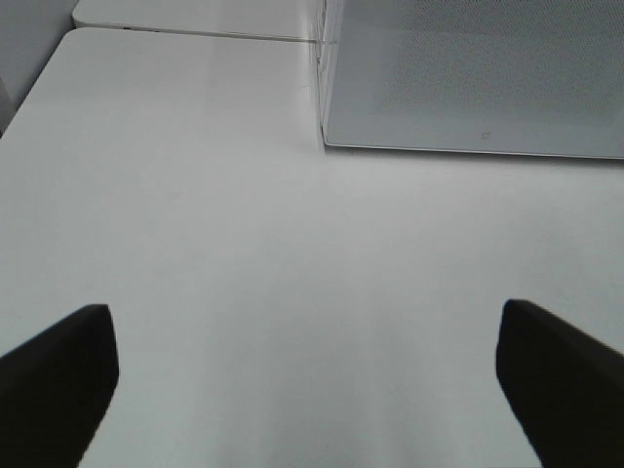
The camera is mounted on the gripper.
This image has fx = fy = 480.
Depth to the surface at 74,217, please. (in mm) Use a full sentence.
Seen from the camera, the surface at 74,217 lies at a depth of 450 mm.
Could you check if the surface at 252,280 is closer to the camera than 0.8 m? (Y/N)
Y.
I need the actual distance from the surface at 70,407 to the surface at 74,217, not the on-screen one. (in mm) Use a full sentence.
Measured in 3D, the distance from the surface at 70,407 to the surface at 74,217 is 392 mm.
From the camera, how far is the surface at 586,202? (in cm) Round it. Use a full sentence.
The range from the camera to the surface at 586,202 is 51 cm.
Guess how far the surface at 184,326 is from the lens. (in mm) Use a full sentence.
The camera sees the surface at 184,326 at a depth of 385 mm.
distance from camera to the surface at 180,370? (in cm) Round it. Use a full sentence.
The depth of the surface at 180,370 is 36 cm.
